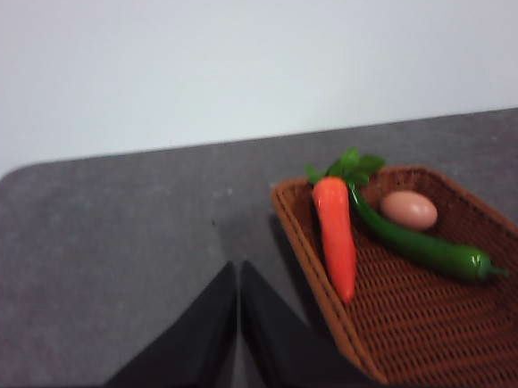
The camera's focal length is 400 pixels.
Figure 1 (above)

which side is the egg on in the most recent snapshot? Right
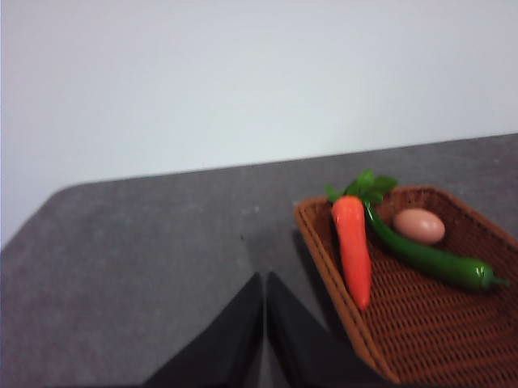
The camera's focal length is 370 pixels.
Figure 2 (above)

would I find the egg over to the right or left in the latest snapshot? Right
